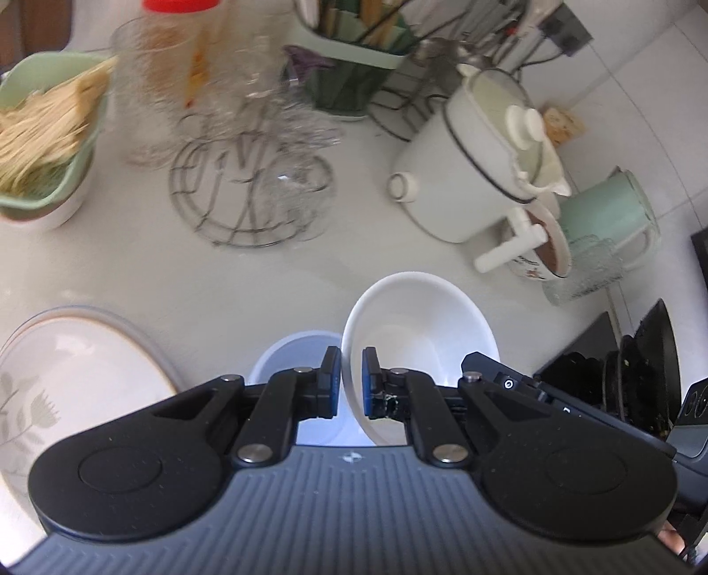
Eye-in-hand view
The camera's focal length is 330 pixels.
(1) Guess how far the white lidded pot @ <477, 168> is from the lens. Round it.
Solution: About 0.33 m
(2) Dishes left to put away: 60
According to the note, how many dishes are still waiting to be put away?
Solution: 60 dishes
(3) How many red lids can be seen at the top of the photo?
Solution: One
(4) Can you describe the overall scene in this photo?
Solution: A gripper reaches over a pale kitchen counter, with a white bowl right by its jaws. Around it are a plate with a leafy pattern, glassware, a wire rack, a white pot and a green container of utensils. White tiles line the wall at the right.
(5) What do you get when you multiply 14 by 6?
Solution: Multiplying 14 by 6 gives 84.
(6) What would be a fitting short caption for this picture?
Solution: Gripper at a white bowl on a kitchen counter
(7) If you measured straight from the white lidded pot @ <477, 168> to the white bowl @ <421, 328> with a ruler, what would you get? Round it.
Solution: About 0.21 m
